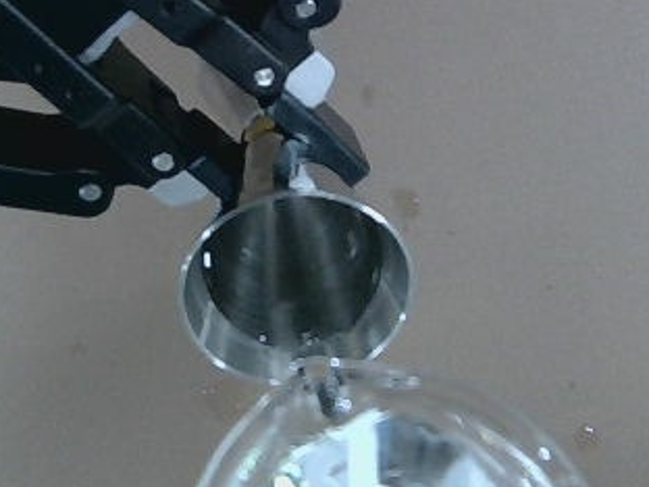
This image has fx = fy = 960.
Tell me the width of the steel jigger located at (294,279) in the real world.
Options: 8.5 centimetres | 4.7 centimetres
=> 4.7 centimetres
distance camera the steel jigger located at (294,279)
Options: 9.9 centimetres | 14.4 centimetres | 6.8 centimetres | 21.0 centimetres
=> 21.0 centimetres
